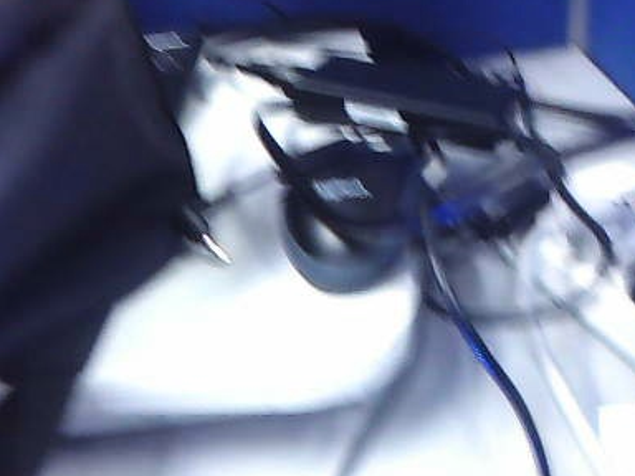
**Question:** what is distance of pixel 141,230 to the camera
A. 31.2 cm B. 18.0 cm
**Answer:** A

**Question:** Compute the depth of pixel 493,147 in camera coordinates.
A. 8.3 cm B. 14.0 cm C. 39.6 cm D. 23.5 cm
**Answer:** C

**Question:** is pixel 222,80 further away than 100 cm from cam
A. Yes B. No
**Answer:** B

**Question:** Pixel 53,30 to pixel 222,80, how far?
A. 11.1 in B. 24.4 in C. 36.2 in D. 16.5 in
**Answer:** A

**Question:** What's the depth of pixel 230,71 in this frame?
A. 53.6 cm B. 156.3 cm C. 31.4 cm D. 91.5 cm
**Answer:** A

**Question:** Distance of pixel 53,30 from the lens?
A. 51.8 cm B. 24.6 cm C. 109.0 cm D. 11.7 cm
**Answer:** B

